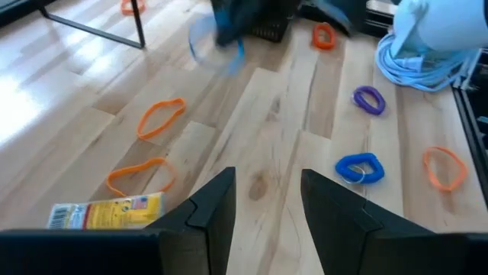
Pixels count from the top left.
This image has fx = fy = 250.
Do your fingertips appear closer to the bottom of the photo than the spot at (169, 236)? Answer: no
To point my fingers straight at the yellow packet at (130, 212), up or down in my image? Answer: down
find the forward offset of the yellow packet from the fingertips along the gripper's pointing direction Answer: 8.3 centimeters
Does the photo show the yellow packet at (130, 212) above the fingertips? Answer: no
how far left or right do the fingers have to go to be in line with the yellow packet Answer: left 11.2 centimeters
